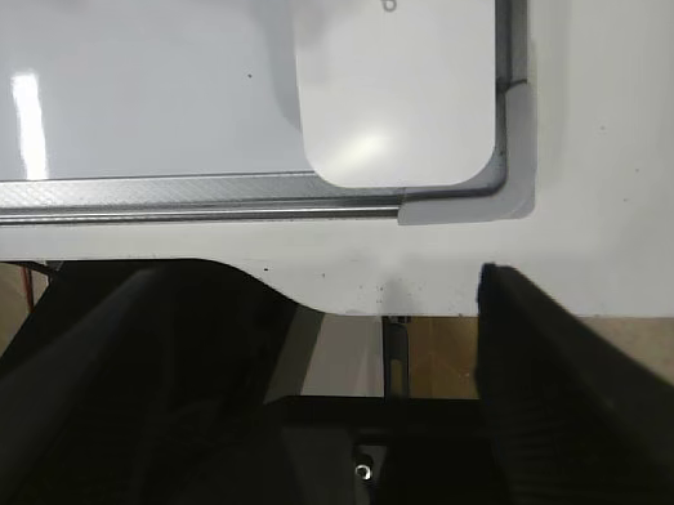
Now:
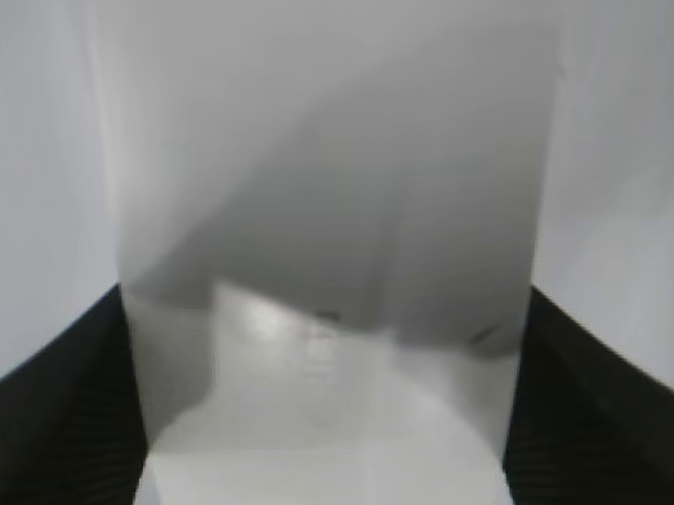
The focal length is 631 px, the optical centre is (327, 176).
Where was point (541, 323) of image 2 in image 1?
on the gripper
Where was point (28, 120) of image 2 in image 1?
out of view
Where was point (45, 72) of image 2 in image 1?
out of view
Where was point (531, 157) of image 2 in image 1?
out of view
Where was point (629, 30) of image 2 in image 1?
out of view
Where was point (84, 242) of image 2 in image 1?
out of view
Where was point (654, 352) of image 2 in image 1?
out of view
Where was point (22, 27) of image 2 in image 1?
out of view
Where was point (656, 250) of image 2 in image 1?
out of view
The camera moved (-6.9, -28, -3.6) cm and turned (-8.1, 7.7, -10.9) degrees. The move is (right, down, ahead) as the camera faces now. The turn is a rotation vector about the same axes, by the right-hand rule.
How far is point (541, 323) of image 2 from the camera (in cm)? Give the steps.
Match in image 1: it moves with the camera, so can't triangulate
Depth ≈ 9.2 cm
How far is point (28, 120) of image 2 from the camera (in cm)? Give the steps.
Match in image 1: out of view, so can't triangulate
Depth ≈ 19.8 cm
